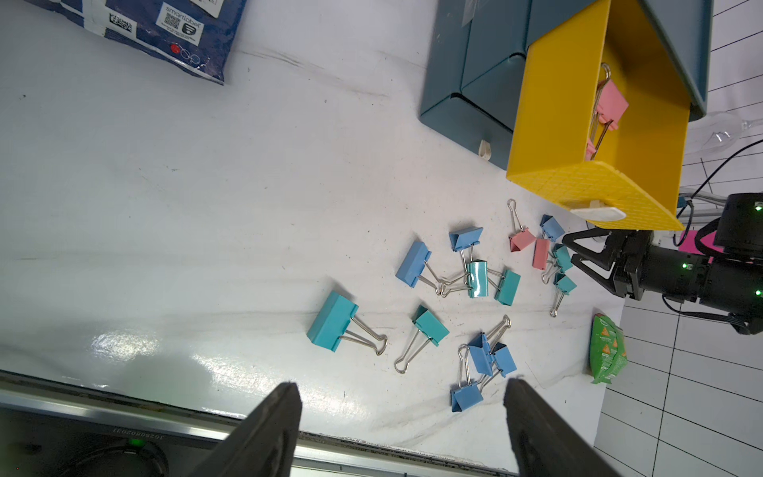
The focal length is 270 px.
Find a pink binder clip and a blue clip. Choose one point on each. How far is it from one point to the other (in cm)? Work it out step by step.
Pink binder clip: at (520, 241), depth ≈ 46.0 cm
Blue clip: at (465, 239), depth ≈ 38.6 cm
Difference in the image plane ≈ 11.5 cm
Depth difference = 46.0 − 38.6 = 7.4 cm
Total distance = √(difference in the image plane² + depth difference²) = √(11.5² + 7.4²) = 13.7 cm
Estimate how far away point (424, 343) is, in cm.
36.3
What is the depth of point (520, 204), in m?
0.476
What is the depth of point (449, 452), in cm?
39.4
